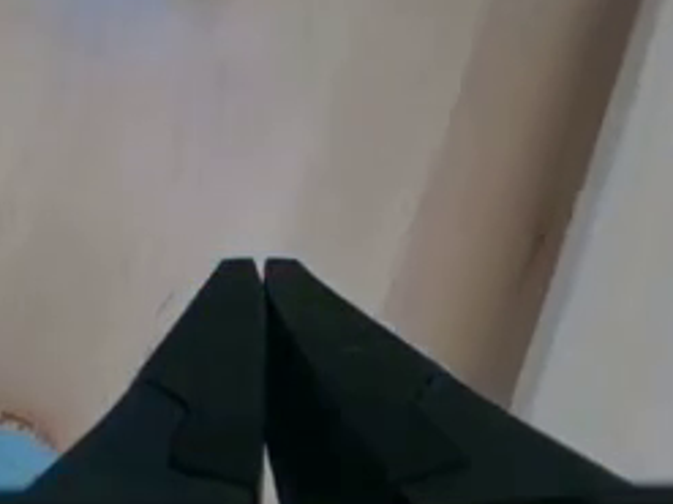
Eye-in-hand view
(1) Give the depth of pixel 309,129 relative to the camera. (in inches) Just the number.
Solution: 12.6
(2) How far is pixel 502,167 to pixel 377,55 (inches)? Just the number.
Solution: 2.5
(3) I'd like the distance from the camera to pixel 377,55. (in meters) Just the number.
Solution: 0.328
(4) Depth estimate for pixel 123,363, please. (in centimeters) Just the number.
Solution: 29.4
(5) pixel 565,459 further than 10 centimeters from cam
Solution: No
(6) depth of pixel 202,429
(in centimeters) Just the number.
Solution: 6.5
